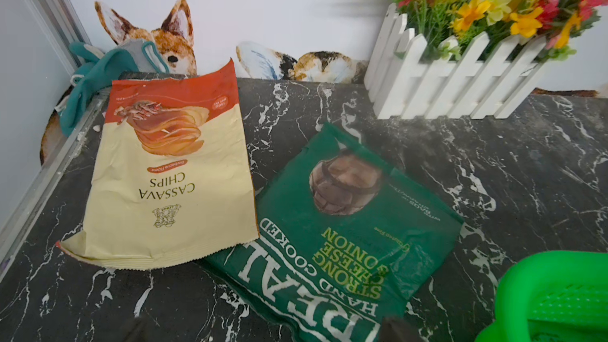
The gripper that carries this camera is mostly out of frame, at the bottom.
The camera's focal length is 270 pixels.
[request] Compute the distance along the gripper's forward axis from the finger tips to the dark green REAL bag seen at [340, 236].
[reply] 152 millimetres.
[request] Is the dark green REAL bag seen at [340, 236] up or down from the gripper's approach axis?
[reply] Down.
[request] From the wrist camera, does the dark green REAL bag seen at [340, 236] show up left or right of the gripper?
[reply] Right.
